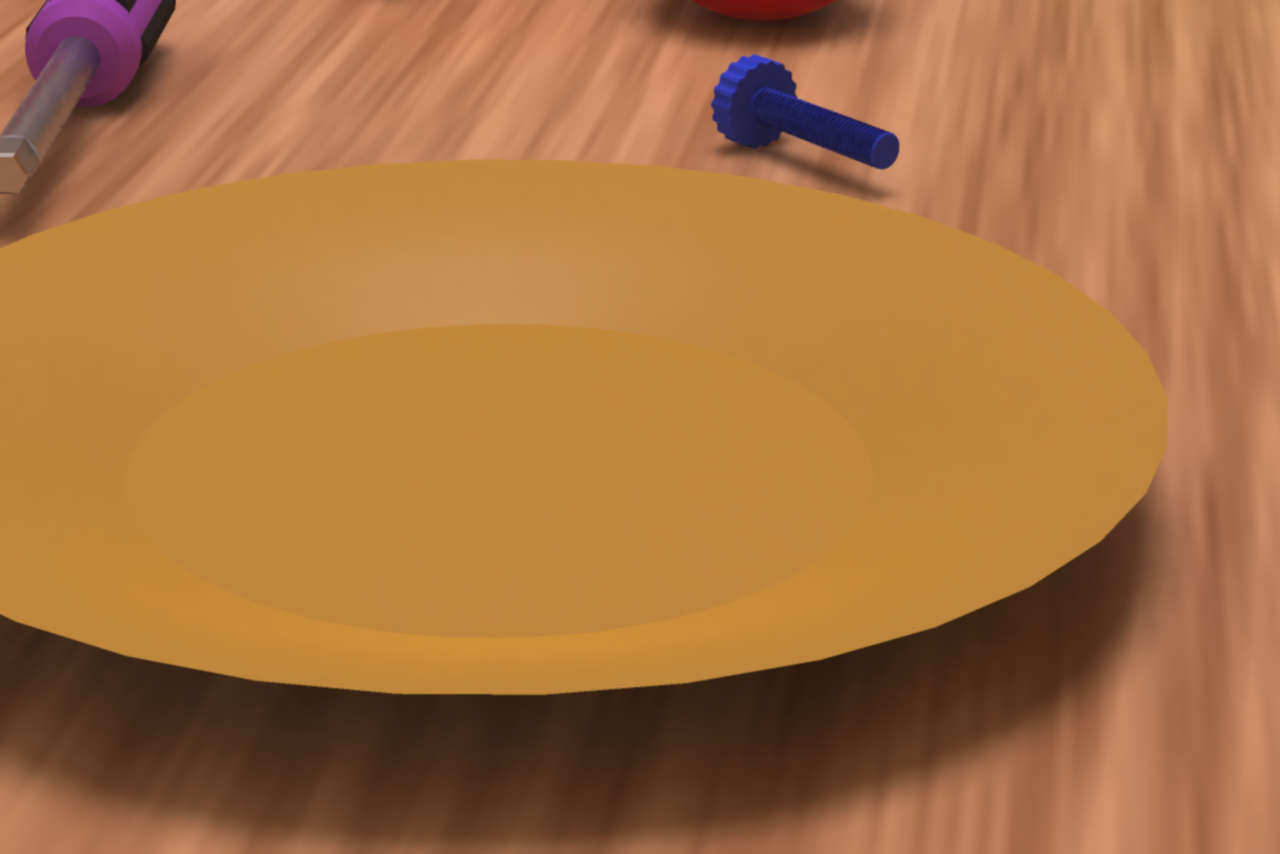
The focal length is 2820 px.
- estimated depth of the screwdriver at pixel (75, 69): 59.6cm
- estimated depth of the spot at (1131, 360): 44.7cm
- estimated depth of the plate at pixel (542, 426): 46.0cm
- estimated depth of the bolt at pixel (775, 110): 59.3cm
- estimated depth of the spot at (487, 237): 51.7cm
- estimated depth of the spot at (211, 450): 45.0cm
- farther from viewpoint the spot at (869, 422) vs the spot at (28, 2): the spot at (28, 2)
